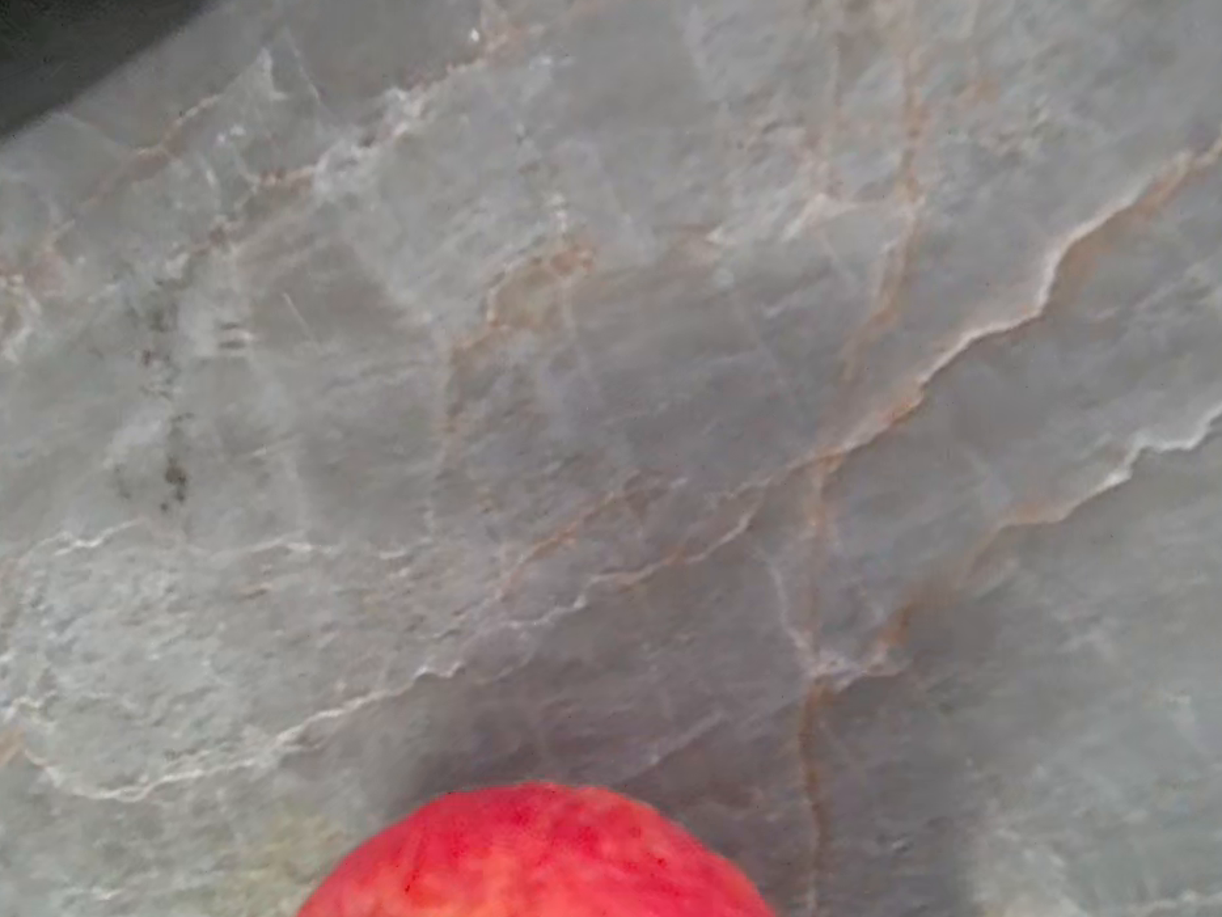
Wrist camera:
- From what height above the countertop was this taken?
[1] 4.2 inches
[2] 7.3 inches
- 1
